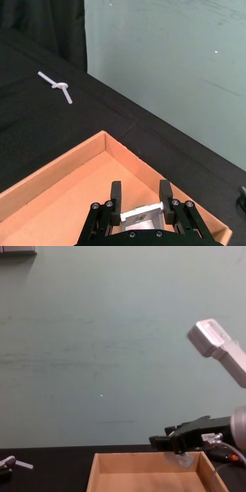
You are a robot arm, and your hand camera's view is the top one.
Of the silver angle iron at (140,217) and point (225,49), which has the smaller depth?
silver angle iron at (140,217)
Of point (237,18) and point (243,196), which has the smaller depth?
point (243,196)
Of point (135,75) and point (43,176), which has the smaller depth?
point (43,176)
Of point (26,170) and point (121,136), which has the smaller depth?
point (26,170)
